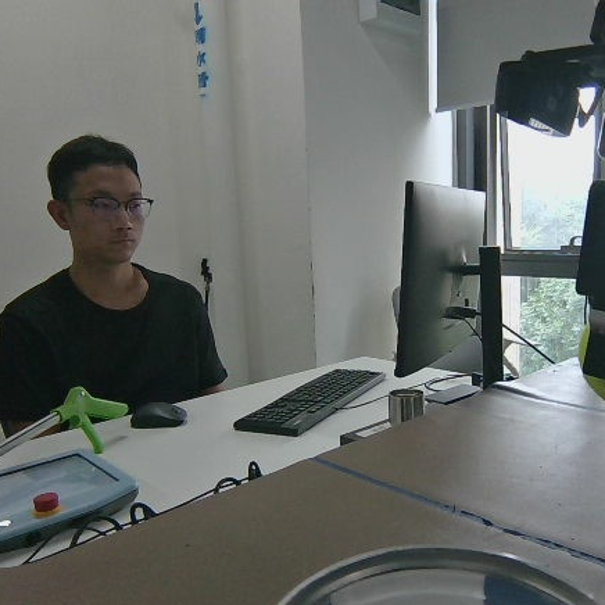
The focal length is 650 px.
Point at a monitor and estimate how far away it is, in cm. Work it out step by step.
Pixel: (444, 218)
Opposite edges: (438, 359), (443, 186)
Span in the image = √((443 − 438)² + (359 − 186)²) = 173 px
True span ≈ 31.7 cm
Depth = focal length × true span / span in the image = 650 × 31.7 / 173 = 119.1 cm
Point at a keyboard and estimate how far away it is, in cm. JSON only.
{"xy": [312, 401], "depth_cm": 135.8}
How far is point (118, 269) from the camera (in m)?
1.445
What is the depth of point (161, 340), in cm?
149.1
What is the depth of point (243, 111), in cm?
254.3
